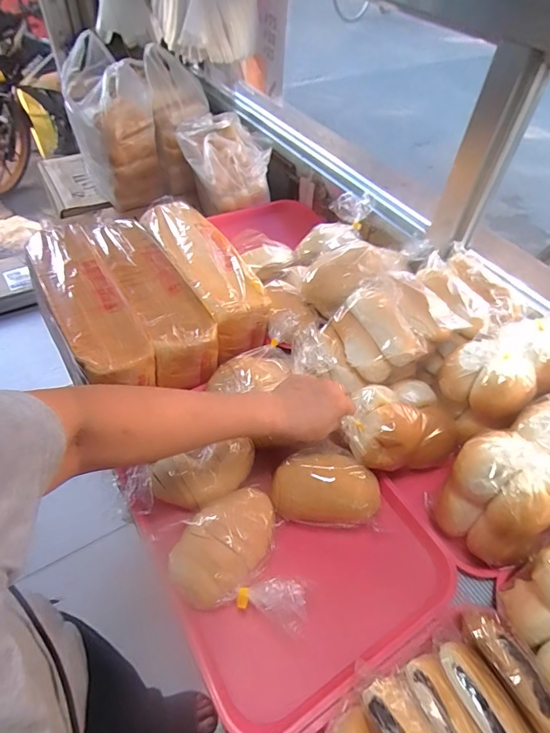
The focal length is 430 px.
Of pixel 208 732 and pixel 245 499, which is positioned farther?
pixel 208 732

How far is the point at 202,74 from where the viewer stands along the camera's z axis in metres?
1.196

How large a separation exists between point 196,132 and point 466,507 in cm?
90.1

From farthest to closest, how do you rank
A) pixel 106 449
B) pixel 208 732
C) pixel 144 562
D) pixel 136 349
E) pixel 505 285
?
1. pixel 144 562
2. pixel 208 732
3. pixel 505 285
4. pixel 136 349
5. pixel 106 449

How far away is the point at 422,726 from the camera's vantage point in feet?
1.235

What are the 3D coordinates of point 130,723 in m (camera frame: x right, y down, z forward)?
(-0.305, 0.755, 0.903)

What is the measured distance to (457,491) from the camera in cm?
48.8

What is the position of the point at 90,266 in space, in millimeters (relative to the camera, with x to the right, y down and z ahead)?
(-279, -152, 645)

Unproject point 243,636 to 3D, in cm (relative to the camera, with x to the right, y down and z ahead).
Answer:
(-3.4, 29.7, 46.9)

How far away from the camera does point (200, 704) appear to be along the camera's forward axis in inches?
37.66

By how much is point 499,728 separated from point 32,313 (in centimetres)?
176.2

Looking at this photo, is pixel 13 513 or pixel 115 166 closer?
pixel 13 513

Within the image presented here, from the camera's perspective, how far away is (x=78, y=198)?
1068mm

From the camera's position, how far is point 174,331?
578 millimetres

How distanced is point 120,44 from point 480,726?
1.413m

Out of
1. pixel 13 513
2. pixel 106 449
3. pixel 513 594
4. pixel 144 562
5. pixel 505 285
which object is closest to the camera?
pixel 13 513

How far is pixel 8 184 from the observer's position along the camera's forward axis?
7.345 ft

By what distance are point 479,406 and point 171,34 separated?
996 mm

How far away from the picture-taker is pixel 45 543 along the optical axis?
1.153 m

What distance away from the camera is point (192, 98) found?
1004 mm

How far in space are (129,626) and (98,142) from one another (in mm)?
1138

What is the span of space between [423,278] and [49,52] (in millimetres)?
2104

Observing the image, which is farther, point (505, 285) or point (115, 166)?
point (115, 166)
